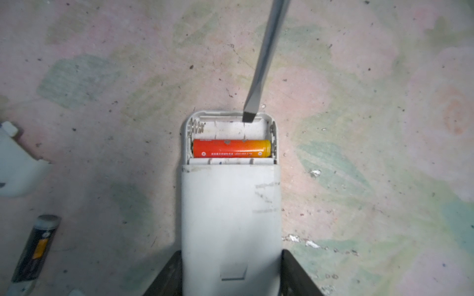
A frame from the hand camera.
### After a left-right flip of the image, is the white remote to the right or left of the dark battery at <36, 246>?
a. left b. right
a. left

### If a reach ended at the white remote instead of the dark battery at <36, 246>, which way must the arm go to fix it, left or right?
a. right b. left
b. left

